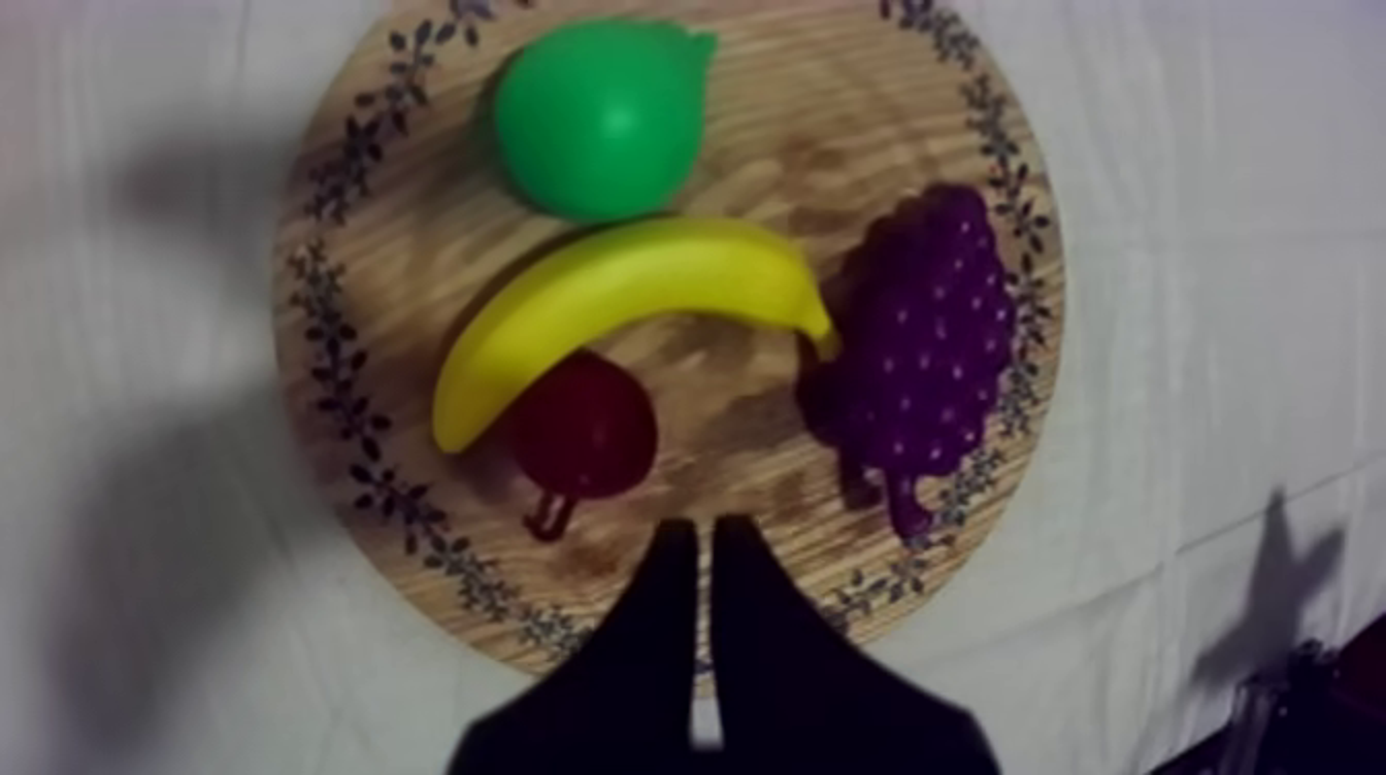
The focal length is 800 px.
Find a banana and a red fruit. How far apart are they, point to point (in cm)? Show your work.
Banana: at (617, 310), depth ≈ 26.3 cm
Red fruit: at (584, 423), depth ≈ 26.3 cm
Difference in the image plane ≈ 3.9 cm
Depth difference = 26.3 - 26.3 = 0.0 cm
Total distance = √(difference in the image plane² + depth difference²) = √(3.9² + 0.0²) = 3.9 cm
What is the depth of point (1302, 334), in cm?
40.0
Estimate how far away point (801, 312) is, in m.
0.30
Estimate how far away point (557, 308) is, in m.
0.26
